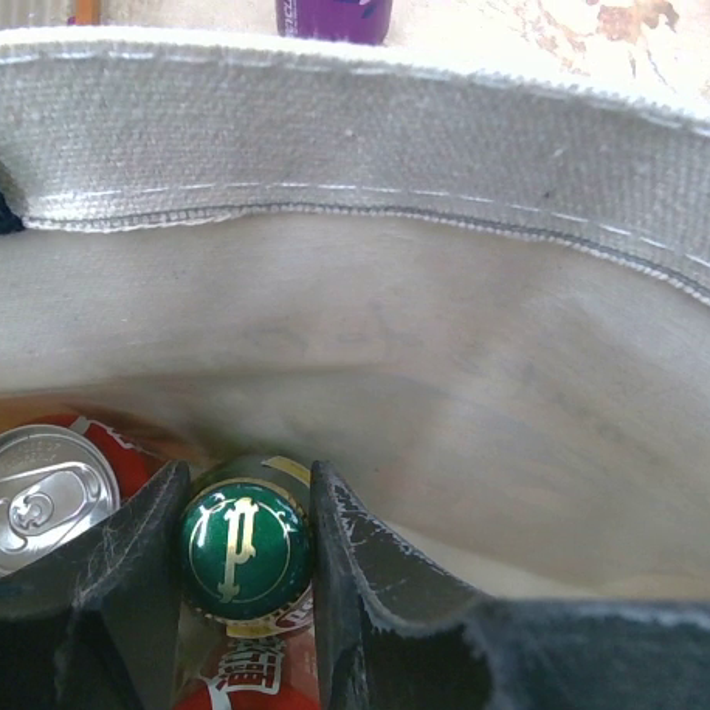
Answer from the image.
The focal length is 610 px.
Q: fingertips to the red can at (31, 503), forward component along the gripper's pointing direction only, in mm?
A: Approx. 17 millimeters.
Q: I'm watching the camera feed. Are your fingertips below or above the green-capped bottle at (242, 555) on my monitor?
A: Above.
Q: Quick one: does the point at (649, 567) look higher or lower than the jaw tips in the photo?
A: Lower.
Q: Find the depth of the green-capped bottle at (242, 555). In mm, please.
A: Approx. 109 millimeters.
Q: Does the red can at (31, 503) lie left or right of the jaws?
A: Left.
